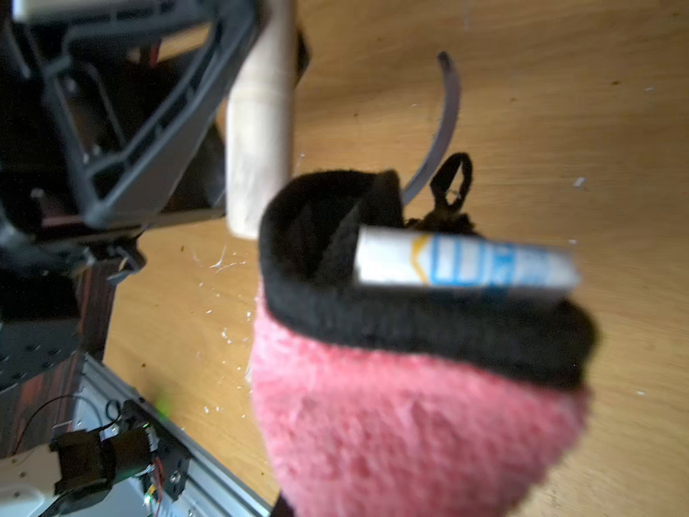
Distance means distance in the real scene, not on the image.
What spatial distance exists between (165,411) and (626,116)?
66.8 cm

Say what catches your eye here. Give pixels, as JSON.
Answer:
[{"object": "pink rag", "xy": [413, 416]}]

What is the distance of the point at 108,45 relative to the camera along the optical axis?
0.087m

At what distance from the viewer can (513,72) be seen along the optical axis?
273 mm

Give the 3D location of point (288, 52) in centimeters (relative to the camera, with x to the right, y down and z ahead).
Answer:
(-1.8, -6.0, 8.9)

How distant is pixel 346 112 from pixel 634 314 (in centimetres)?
32.4

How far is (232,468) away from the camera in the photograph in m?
0.389

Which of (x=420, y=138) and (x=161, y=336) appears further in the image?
(x=161, y=336)

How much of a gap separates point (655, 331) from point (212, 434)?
0.494m

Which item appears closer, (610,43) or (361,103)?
(610,43)

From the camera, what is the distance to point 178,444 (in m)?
0.436

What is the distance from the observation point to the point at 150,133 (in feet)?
0.277

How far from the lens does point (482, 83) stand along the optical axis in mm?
285

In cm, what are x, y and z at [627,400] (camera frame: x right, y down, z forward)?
(20.1, 9.4, 21.8)

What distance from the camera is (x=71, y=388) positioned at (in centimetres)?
62.7

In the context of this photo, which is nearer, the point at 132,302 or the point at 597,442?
the point at 597,442

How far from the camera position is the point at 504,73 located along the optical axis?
0.277m

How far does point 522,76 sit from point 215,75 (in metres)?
0.292
